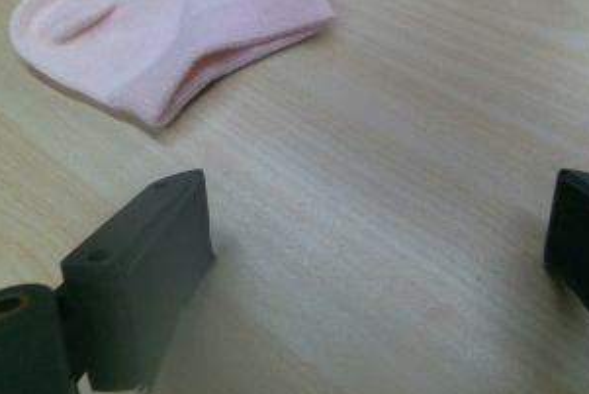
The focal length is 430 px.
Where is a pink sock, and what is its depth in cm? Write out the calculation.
Pixel: (169, 6)
Endpoints: (10, 29), (321, 29)
Size in the image = 321 − 10 = 311 px
Actual size ≈ 10.3 cm
Depth = focal length × actual size / size in the image = 430 × 10.3 / 311 = 14.2 cm
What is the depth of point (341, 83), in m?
0.127
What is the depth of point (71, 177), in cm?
11.3
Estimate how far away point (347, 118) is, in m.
0.121
